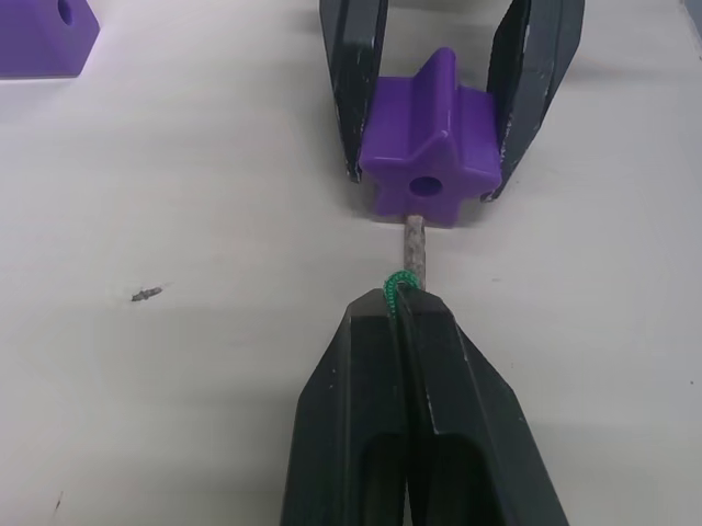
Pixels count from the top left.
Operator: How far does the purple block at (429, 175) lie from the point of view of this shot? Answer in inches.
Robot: 4
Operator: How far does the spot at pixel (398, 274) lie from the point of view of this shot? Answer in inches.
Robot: 4
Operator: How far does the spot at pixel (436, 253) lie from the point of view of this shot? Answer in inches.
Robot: 4
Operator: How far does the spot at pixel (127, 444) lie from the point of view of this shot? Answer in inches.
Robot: 3
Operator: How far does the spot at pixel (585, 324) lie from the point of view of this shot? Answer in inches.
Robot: 4
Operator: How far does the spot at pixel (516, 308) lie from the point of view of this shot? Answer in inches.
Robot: 4
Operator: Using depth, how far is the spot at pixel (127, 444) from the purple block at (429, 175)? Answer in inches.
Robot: 3
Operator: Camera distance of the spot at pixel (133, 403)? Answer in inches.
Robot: 4
